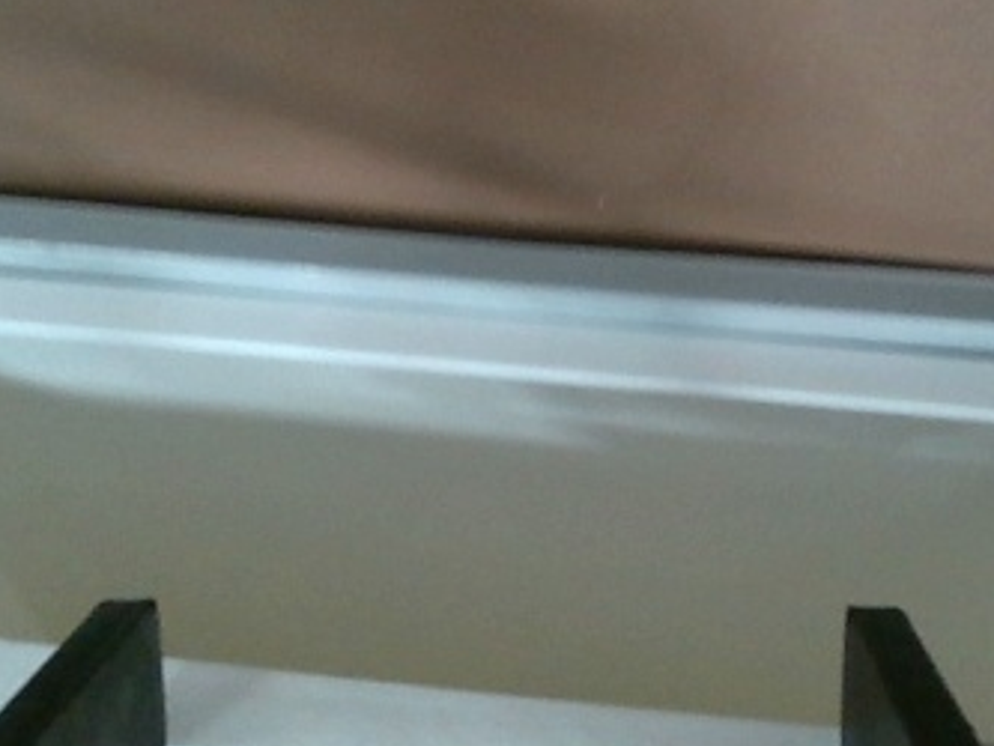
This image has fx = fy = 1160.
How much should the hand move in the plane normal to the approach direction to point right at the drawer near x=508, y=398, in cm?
left: 0.1cm; up: 3.1cm
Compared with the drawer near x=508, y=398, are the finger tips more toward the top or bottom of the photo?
bottom
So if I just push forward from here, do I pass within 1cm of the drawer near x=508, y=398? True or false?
false
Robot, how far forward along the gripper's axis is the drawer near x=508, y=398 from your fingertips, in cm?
approx. 3.9cm
